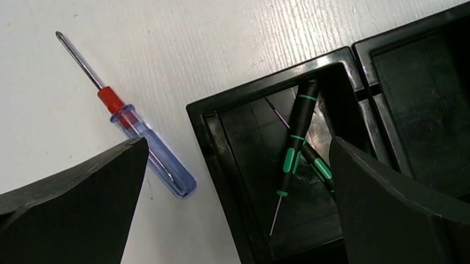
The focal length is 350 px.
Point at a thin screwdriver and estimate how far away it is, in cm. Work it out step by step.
Position in the image: (164, 163)
Edge pixels: (56, 36), (190, 193)
Size in the image = √((190 − 56)² + (193 − 36)²) = 206 px
Real size ≈ 19.0 cm
Depth = focal length × real size / size in the image = 350 × 19.0 / 206 = 32.3 cm
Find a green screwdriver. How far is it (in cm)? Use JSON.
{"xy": [308, 90], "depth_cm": 29.3}
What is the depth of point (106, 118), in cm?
32.0
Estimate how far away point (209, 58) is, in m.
0.317
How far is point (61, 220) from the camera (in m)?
0.084
